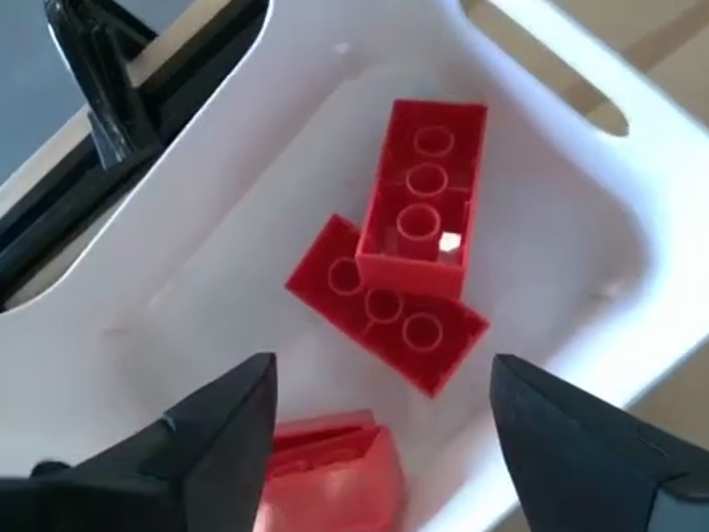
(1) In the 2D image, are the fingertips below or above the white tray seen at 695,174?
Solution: Below.
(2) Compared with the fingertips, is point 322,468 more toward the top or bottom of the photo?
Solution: Bottom.
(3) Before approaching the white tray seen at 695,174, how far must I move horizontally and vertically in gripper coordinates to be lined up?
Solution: Right: 6.7 centimetres; up: 4.1 centimetres.
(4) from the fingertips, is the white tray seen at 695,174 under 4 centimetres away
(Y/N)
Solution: N.
